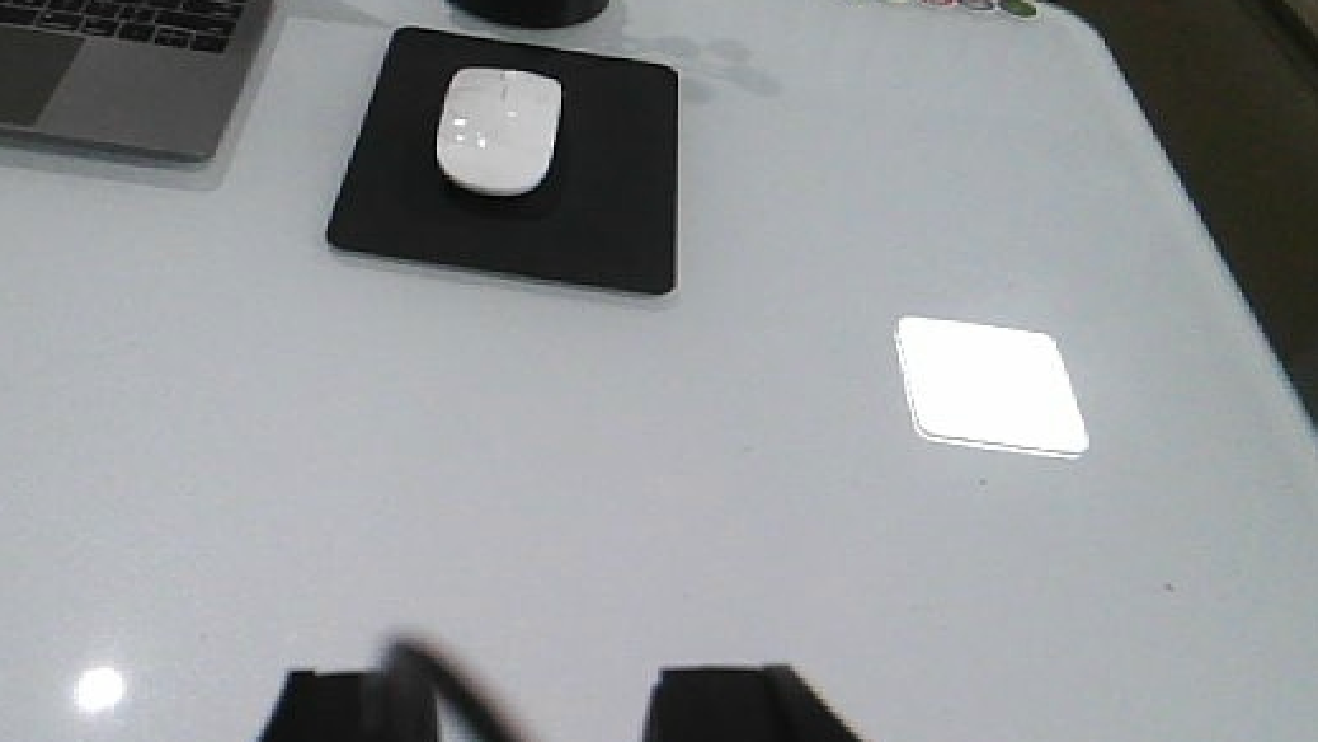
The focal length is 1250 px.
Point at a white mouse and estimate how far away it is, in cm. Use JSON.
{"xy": [501, 113], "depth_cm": 62.5}
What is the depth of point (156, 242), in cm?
56.2
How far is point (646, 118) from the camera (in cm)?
67.6
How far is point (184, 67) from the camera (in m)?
0.646
